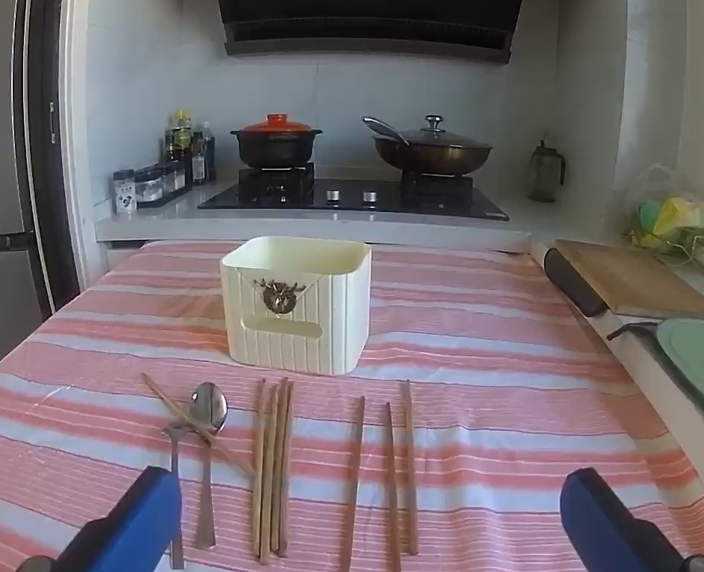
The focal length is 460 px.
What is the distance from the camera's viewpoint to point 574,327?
65.4 centimetres

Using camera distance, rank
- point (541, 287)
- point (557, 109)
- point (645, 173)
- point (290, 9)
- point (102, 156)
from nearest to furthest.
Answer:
point (541, 287) < point (645, 173) < point (102, 156) < point (290, 9) < point (557, 109)

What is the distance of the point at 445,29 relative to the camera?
3.976 feet

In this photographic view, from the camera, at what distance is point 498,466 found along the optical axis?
0.385m

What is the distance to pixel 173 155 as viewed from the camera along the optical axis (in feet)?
4.392

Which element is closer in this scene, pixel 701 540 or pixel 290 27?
pixel 701 540

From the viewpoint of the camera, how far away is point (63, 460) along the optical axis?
364 millimetres

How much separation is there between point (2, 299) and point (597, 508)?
1.419 m

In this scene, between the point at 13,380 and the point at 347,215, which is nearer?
the point at 13,380

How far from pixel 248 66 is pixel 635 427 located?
147.5cm

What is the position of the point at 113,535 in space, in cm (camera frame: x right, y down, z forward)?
(-4.9, 4.9, 7.4)

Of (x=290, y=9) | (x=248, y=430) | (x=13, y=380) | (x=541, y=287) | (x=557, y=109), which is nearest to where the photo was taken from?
(x=248, y=430)

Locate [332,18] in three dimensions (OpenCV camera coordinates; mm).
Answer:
(-64, -798, 1202)

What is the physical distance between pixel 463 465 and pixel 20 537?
0.404 meters

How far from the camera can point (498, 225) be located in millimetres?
1004

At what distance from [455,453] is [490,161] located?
49.30 inches

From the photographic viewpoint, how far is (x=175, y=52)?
52.52 inches

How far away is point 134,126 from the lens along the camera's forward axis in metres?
1.151

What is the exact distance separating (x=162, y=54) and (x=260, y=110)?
1.279 feet

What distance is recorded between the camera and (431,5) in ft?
3.772

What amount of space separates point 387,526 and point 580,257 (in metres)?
0.608

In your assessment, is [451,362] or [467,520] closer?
[467,520]

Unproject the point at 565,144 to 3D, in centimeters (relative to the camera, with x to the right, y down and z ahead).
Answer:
(65.0, -45.2, 126.6)
